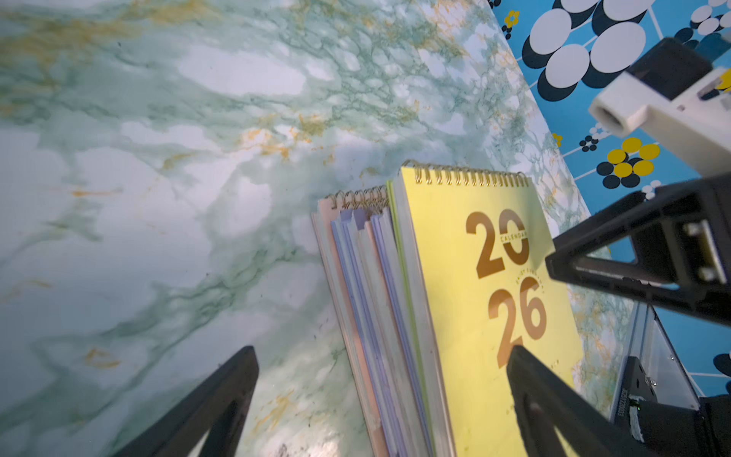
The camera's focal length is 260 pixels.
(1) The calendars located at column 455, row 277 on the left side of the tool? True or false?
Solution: False
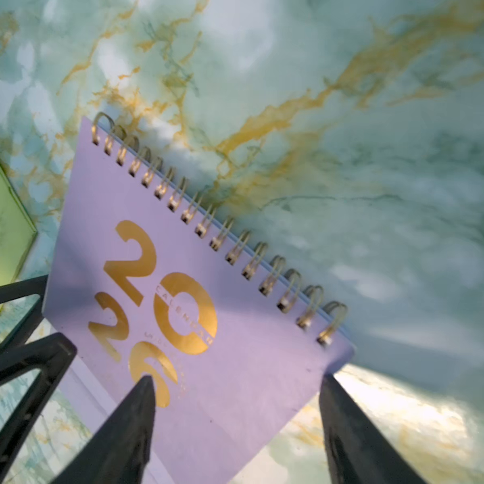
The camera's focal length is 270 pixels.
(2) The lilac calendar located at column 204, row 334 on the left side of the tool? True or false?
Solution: True
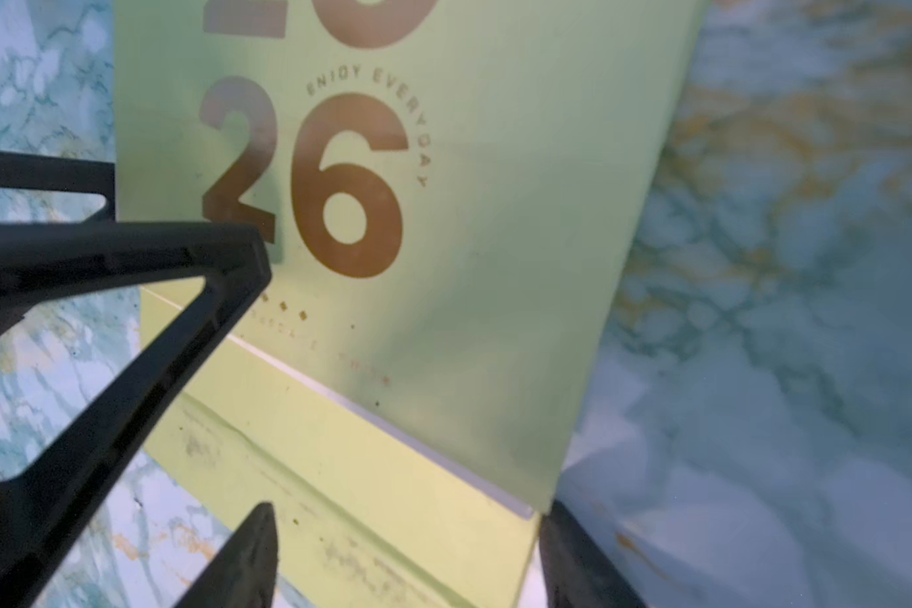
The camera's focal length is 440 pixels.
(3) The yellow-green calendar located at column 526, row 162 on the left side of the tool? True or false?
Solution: False
